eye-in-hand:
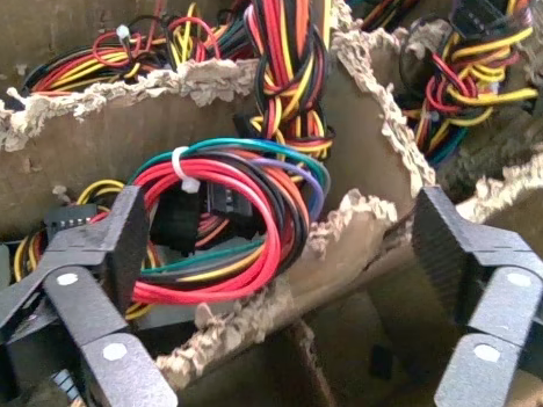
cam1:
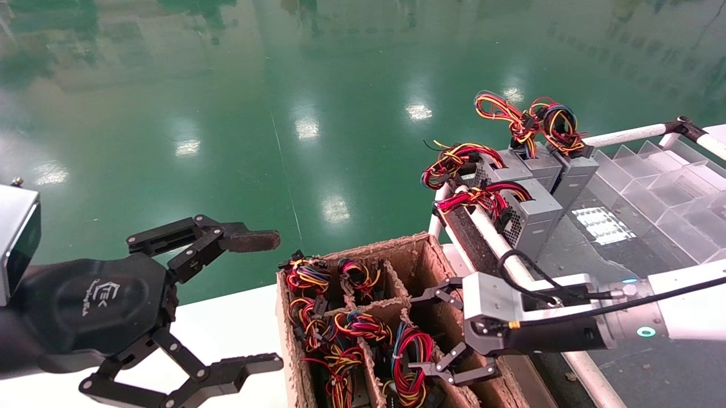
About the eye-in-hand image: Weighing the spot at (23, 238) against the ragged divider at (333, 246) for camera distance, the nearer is the ragged divider at (333, 246).
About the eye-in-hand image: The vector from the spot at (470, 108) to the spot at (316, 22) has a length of 9.1 centimetres.
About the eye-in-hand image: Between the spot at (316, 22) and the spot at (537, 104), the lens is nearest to the spot at (316, 22).
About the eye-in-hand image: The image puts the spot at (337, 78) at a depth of 20.9 centimetres.
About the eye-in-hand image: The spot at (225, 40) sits 21.4 centimetres from the camera.
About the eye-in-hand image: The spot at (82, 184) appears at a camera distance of 21.3 centimetres.
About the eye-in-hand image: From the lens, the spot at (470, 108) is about 22.0 centimetres away.
